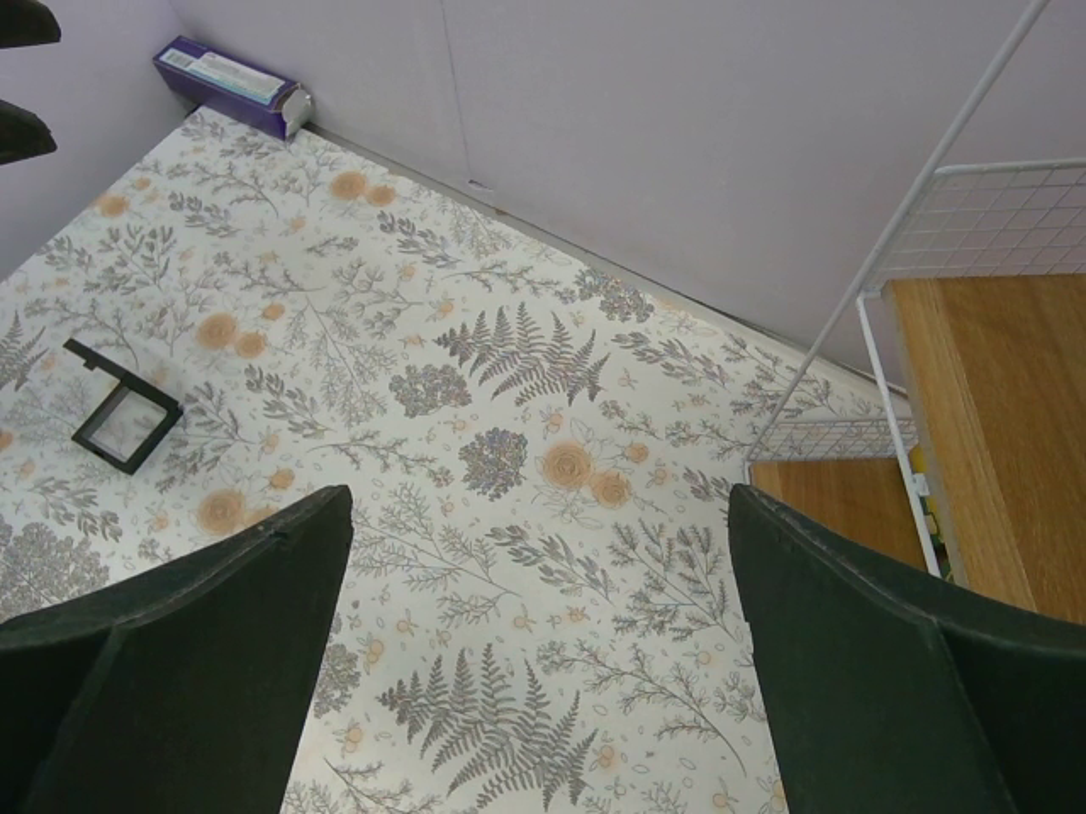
To grasp the box, the gripper must open about 5.8 cm.
